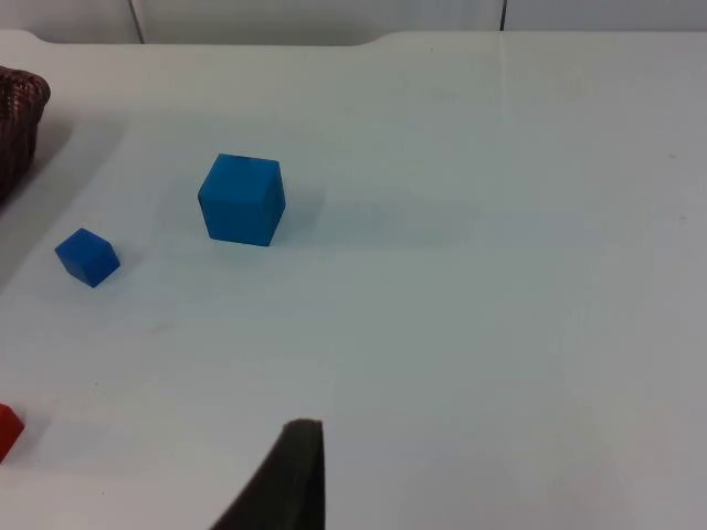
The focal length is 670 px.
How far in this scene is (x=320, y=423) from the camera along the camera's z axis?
16.47 inches

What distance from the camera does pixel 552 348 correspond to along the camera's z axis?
0.461 metres

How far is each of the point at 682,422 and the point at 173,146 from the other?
1.539 feet

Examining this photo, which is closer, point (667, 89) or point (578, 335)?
point (578, 335)

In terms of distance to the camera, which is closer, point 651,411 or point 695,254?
point 651,411

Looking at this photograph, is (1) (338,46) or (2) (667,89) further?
(1) (338,46)

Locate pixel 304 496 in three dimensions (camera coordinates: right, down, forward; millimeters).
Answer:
(-6, 28, 89)

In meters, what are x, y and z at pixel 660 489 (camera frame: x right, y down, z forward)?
(0.179, 0.120, 0.395)

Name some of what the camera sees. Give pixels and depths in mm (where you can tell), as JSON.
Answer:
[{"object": "red block", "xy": [6, 432]}, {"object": "basket", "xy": [22, 110], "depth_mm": 537}, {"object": "large blue block", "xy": [241, 199], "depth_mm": 498}, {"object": "small blue block", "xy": [87, 257], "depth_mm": 497}]

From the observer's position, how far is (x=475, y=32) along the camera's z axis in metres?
0.724

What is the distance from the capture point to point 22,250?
54.3cm

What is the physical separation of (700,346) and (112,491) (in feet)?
1.282

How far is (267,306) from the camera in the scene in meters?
0.496

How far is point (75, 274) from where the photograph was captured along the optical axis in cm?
51.5

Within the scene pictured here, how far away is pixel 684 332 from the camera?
1.524ft

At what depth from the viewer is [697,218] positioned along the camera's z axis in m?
0.534

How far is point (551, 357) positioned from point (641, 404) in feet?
0.201

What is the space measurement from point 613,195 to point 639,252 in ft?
0.207
